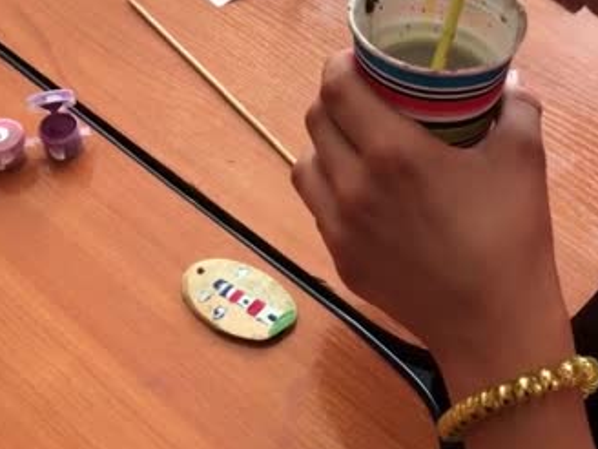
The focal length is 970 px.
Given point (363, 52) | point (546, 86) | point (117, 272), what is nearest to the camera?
point (363, 52)

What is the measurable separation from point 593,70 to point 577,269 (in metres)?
0.21

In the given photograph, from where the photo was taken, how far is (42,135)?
660mm

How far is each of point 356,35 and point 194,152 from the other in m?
0.25

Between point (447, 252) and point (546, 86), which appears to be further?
point (546, 86)

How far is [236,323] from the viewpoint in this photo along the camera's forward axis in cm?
58

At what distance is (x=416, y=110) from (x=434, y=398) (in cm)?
20

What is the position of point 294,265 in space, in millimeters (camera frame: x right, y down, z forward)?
(-3, 26, 616)

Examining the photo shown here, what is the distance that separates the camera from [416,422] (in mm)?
547

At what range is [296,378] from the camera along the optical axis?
22.1 inches

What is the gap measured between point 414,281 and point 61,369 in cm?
21

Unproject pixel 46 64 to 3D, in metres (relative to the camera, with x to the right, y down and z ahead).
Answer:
(-0.19, -0.12, 0.73)

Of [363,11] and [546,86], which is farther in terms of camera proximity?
[546,86]

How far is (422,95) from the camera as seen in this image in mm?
443

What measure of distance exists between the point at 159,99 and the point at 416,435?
1.04 feet

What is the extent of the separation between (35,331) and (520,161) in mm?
293

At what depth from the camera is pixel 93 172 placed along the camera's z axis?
25.9 inches

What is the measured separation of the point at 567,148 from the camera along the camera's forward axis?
2.24 ft

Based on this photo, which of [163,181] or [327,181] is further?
[163,181]

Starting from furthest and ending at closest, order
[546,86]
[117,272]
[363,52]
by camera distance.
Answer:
[546,86] > [117,272] > [363,52]

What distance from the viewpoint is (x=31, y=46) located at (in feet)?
2.44

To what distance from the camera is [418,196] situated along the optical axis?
0.47 metres

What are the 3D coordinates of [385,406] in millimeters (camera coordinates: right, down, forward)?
(50, 104, 555)
